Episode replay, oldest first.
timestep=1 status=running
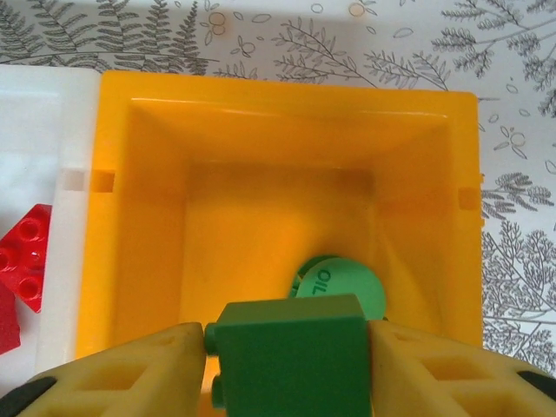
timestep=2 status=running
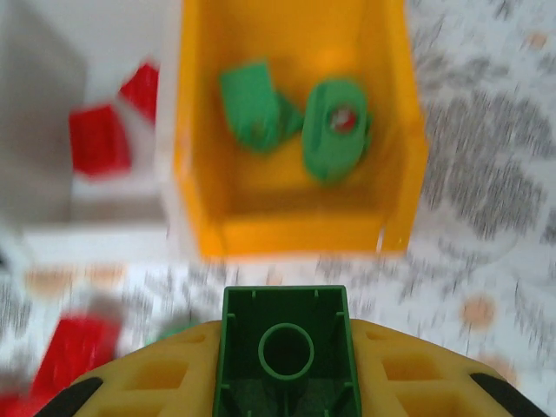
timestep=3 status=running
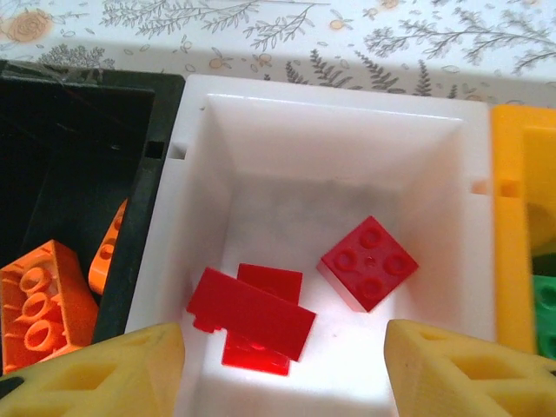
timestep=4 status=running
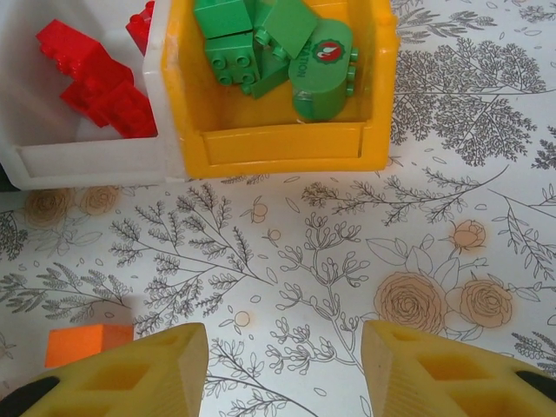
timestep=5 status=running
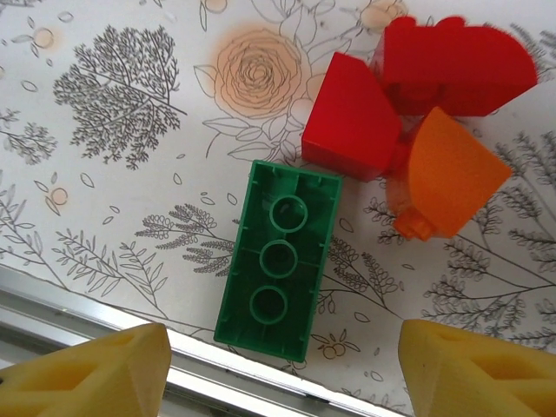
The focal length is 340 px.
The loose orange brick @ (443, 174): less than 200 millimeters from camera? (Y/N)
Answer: Y.
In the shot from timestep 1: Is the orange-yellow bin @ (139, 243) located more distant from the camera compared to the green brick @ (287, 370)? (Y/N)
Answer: Y.
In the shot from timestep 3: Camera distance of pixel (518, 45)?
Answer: 226 millimeters.
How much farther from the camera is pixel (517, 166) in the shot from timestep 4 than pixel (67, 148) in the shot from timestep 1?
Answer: 112 millimeters.
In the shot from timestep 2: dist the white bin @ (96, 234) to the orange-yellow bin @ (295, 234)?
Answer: 116 millimeters.
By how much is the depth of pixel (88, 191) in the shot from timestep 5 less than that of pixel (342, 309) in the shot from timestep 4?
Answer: 52 millimeters.
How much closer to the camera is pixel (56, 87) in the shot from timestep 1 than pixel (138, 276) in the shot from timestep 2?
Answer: 132 millimeters.
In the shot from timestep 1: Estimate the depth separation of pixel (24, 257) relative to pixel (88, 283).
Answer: 36 millimeters.
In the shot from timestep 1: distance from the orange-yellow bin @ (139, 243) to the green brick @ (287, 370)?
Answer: 69 millimeters.
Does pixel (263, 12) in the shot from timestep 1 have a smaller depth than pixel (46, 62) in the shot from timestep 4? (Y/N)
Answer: Y.
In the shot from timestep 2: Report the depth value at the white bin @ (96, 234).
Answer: 196 millimeters.
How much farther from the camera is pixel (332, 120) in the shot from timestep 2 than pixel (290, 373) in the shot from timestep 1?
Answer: 127 millimeters.
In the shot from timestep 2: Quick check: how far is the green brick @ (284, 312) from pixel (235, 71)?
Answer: 166 millimeters.
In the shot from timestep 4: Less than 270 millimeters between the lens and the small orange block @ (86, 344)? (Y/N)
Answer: Y.
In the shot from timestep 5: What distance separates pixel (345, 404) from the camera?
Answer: 133 millimeters.
